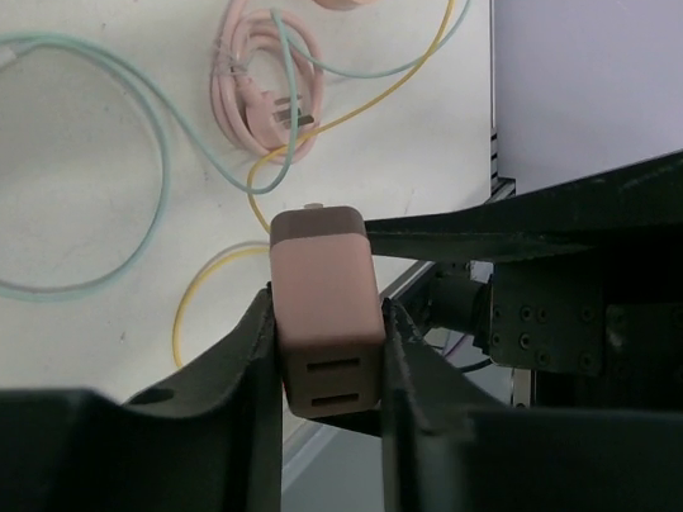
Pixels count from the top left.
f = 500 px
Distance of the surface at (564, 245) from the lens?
That's 13.7 centimetres.
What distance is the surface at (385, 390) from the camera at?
Looks like 11.1 centimetres.
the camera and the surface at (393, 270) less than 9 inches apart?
No
